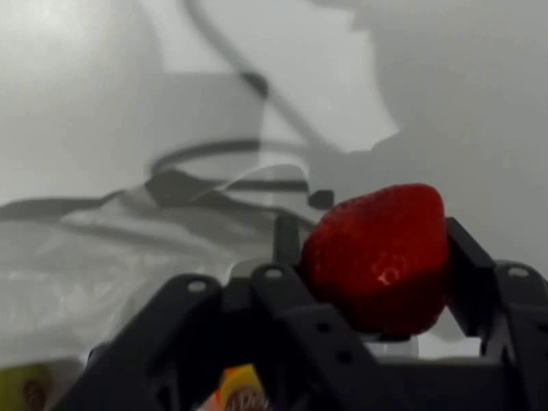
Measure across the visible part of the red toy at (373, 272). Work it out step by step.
Physical span ≈ 3.9 cm
Edges: (369, 193), (378, 336)
Apparent span = √((378 − 369)² + (336 − 193)²) = 143 px
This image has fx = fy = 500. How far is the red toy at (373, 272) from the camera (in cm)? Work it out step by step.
Depth = focal length × physical span ÷ apparent span = 500 × 3.9 ÷ 143 = 13.6 cm
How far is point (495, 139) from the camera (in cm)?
24.4
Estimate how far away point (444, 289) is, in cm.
13.9
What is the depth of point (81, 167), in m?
0.235
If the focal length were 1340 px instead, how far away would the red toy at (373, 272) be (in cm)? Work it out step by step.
Depth = focal length × physical span ÷ apparent span = 1340 × 3.9 ÷ 143 = 36.5 cm
